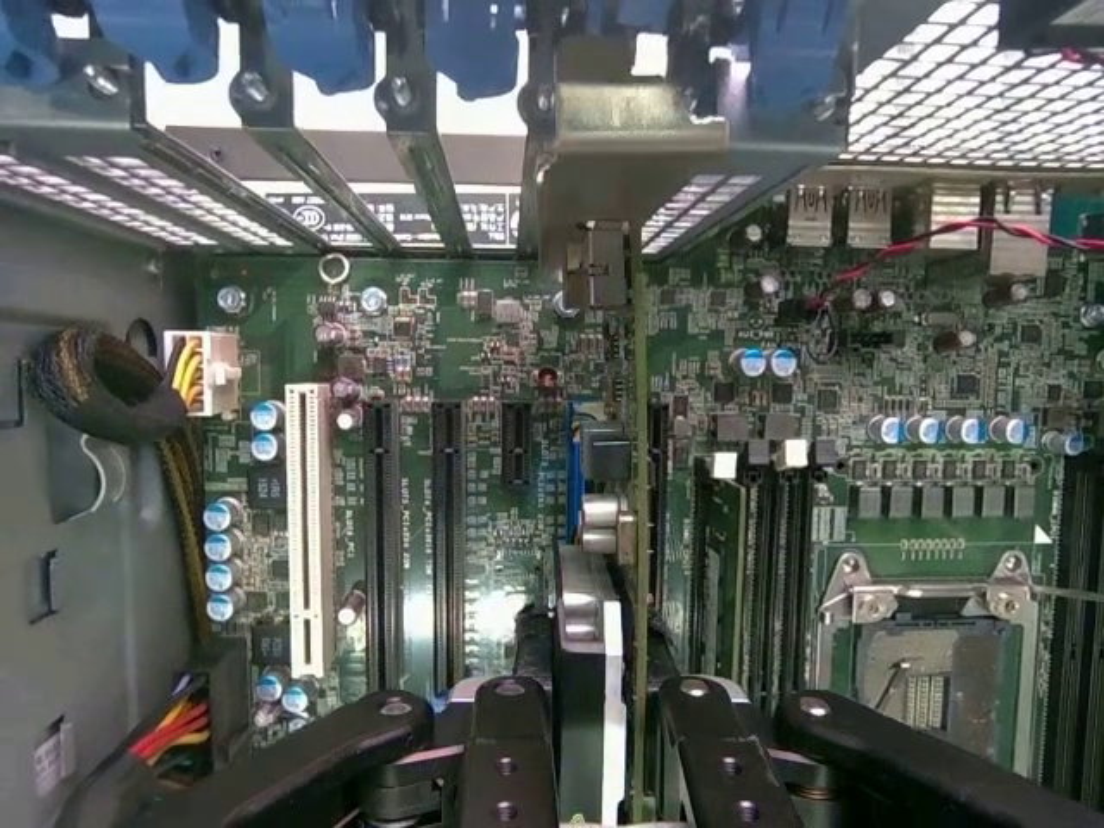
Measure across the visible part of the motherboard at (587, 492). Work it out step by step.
Real span: about 27.4 cm
Edges: (206, 476), (1064, 513)
Apparent span = sqrt((1064 - 206)^2 + (513 - 476)^2) = 859 px
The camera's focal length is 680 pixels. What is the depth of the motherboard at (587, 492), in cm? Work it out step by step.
Distance = focal length * real span / apparent span = 680 * 27.4 / 859 = 21.7 cm
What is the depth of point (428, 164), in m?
0.12
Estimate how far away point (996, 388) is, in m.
0.22
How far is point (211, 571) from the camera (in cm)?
19.6
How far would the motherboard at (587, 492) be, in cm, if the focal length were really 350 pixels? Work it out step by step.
Distance = focal length * real span / apparent span = 350 * 27.4 / 859 = 11.2 cm
